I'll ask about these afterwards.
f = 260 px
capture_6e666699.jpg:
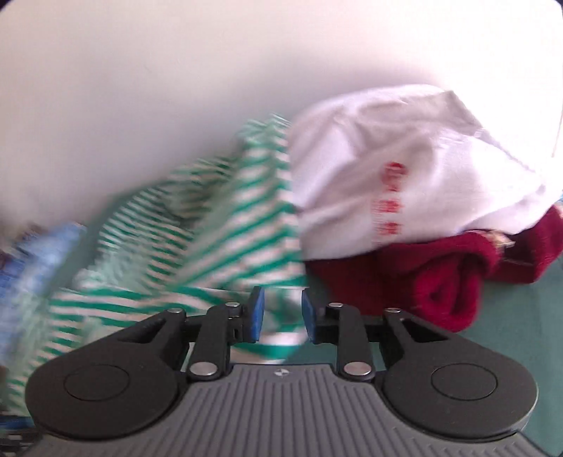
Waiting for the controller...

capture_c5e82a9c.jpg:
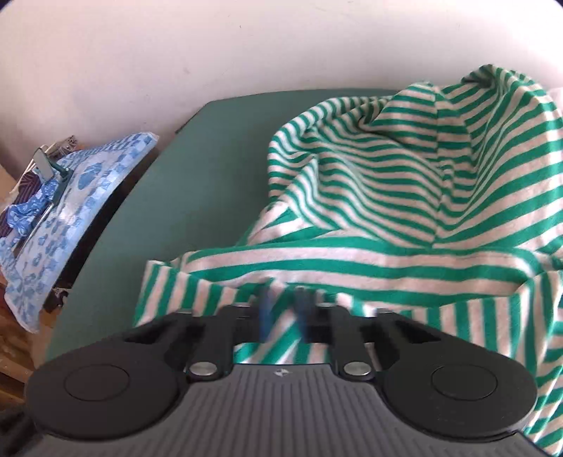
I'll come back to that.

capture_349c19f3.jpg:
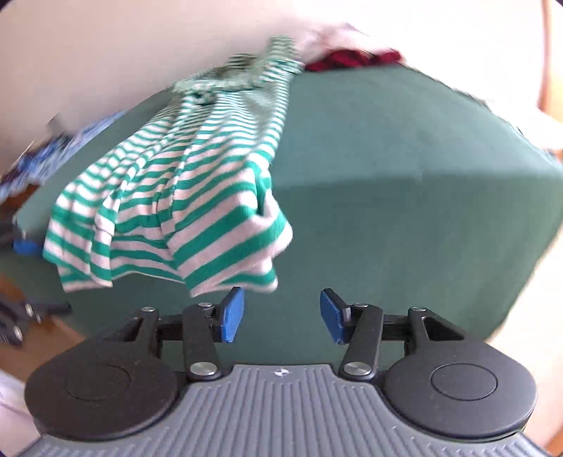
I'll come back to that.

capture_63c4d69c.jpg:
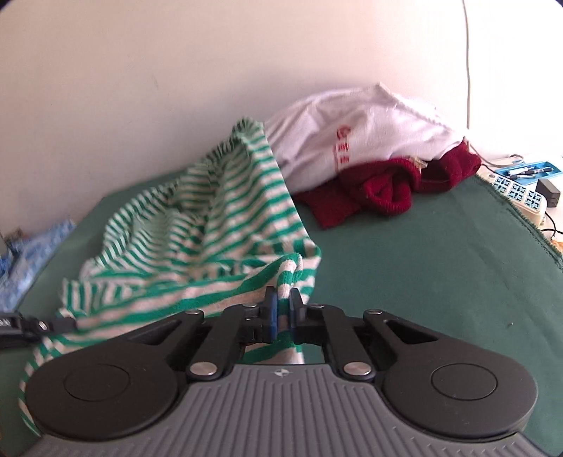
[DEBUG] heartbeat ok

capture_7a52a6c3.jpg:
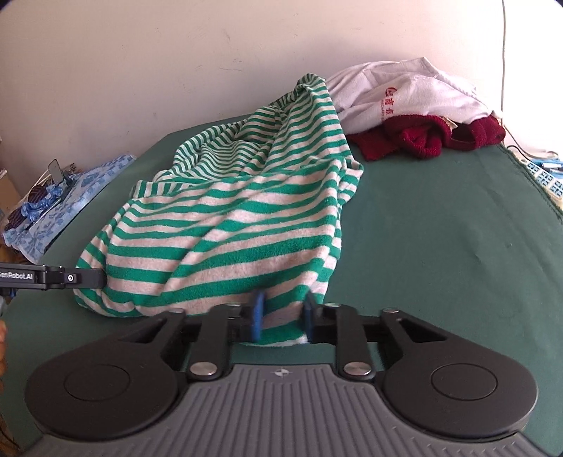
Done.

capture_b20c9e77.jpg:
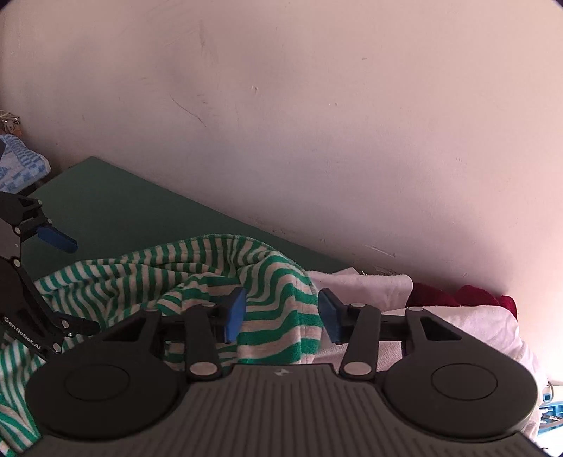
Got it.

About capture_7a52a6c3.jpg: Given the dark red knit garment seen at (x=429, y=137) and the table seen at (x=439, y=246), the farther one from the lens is the dark red knit garment.
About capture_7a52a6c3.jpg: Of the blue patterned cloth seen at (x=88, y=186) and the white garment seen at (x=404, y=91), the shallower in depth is the white garment.
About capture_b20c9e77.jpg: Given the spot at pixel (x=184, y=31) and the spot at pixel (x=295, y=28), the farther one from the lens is the spot at pixel (x=184, y=31).
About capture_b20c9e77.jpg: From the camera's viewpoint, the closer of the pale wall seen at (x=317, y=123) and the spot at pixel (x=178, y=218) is the pale wall seen at (x=317, y=123).
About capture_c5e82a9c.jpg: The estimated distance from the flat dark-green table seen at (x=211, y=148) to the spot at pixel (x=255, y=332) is 30.0 centimetres.
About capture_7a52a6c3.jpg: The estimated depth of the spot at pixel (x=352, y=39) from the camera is 46.0 centimetres.
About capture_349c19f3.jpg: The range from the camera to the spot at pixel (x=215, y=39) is 63.2 centimetres.
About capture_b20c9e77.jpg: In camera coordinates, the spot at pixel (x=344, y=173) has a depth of 28.4 centimetres.
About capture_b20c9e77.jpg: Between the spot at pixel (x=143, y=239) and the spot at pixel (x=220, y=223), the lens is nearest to the spot at pixel (x=143, y=239).
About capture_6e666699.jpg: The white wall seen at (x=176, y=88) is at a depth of 38.6 centimetres.
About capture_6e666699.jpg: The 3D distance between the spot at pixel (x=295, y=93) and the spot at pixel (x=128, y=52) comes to 33.0 centimetres.
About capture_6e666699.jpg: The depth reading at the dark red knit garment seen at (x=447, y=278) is 13.8 centimetres.
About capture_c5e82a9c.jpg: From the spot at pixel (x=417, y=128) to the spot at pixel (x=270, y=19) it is 27.2 centimetres.
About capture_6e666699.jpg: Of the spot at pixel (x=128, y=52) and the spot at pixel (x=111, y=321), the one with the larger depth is the spot at pixel (x=128, y=52).
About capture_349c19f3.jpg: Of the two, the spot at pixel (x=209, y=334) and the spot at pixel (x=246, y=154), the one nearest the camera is the spot at pixel (x=209, y=334).
